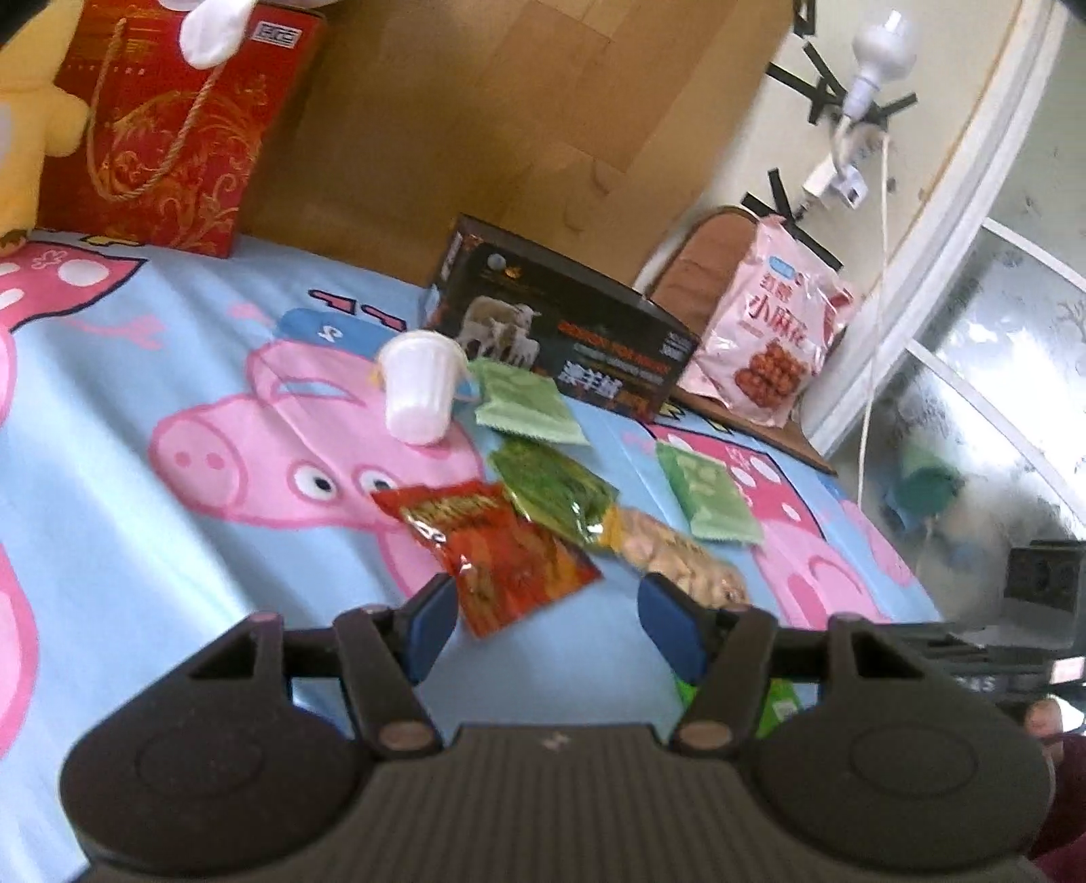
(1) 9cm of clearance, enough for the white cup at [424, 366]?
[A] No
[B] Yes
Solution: B
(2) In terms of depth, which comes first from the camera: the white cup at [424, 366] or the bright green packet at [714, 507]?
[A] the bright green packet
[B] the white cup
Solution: B
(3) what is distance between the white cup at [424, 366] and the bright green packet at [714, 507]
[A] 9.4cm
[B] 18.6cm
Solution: B
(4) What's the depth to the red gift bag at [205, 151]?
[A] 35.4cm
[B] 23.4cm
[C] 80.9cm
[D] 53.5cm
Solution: B
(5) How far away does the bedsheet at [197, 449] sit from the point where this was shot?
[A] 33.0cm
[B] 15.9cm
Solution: B
